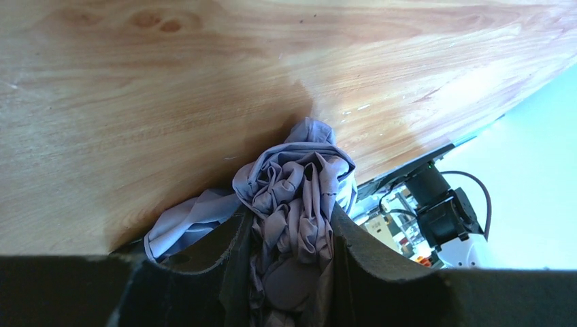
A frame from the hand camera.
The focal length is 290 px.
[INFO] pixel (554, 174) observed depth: 24.5 inches.
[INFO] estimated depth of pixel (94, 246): 5.4 inches.
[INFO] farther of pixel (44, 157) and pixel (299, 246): Pixel (299, 246).
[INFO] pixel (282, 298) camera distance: 4.2 inches.
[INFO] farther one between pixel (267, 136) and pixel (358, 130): Pixel (358, 130).
